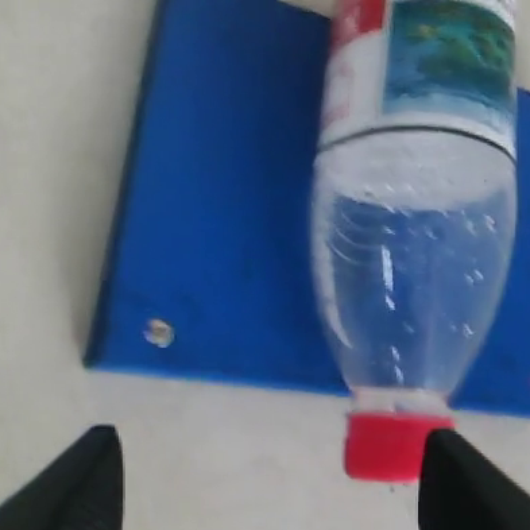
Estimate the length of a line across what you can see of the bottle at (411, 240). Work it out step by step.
Physical size ≈ 6.1 cm
Endpoints: (312, 240), (513, 240)
Apparent size = 513 − 312 = 201 px
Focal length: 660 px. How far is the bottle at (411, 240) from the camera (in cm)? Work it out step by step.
Distance from the camera = focal length × physical size ÷ apparent size = 660 × 6.1 ÷ 201 = 20.0 cm
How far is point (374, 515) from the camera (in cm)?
24.9
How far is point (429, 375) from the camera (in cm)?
19.1
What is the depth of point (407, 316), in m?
0.190
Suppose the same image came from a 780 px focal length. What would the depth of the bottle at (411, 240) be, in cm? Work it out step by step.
Distance from the camera = focal length × physical size ÷ apparent size = 780 × 6.1 ÷ 201 = 23.7 cm
